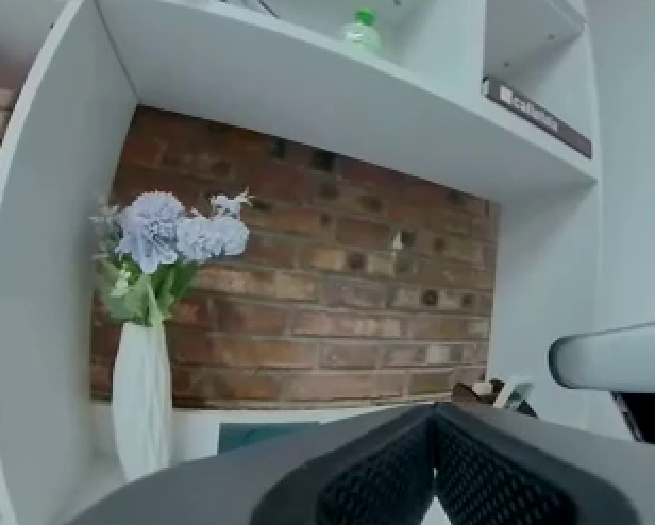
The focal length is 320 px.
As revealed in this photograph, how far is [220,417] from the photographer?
1.533 feet

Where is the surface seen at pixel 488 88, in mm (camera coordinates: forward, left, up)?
(320, -181, 215)

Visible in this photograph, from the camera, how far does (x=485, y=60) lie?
1.924 feet

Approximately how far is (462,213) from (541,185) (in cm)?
21.2

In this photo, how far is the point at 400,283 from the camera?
24.73 inches

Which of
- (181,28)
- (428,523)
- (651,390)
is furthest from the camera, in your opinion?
(428,523)

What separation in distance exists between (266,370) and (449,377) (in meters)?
0.388

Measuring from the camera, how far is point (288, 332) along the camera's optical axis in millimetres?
575

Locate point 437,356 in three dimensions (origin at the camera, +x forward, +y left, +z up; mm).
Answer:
(646, -227, -206)

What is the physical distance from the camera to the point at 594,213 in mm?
394

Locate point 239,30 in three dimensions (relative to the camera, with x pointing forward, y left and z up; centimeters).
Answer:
(27.1, 9.5, 21.3)

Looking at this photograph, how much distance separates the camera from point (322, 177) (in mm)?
592

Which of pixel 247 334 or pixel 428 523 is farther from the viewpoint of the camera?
pixel 247 334

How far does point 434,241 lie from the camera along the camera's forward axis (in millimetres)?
650

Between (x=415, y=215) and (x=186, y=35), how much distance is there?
50.1 cm

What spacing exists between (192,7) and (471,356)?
0.764m

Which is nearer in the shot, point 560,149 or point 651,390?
point 651,390

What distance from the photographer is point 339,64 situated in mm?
295

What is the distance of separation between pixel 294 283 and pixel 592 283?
1.662ft

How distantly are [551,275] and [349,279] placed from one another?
0.375m

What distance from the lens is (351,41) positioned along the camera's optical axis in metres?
0.420

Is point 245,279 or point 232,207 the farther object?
point 245,279

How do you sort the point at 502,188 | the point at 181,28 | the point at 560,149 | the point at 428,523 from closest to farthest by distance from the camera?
the point at 181,28 → the point at 428,523 → the point at 560,149 → the point at 502,188
